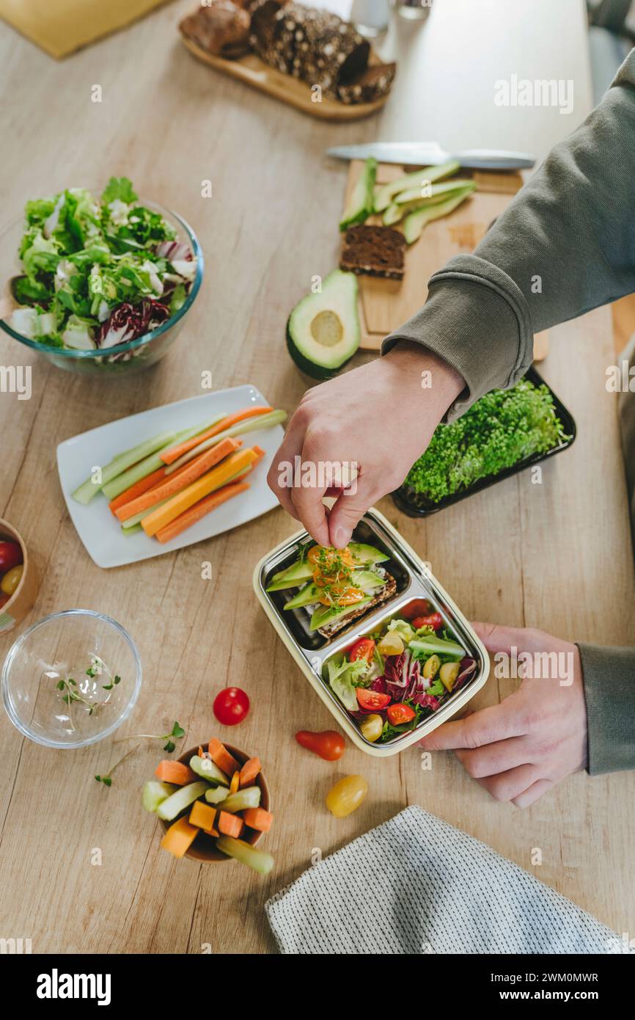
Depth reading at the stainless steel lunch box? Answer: 28.6 inches.
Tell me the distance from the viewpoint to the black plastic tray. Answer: 30.9 inches.
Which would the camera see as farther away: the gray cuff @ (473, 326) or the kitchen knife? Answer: The kitchen knife.
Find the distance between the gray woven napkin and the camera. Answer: 27.3 inches.
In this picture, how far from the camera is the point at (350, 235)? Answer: 35.2 inches.
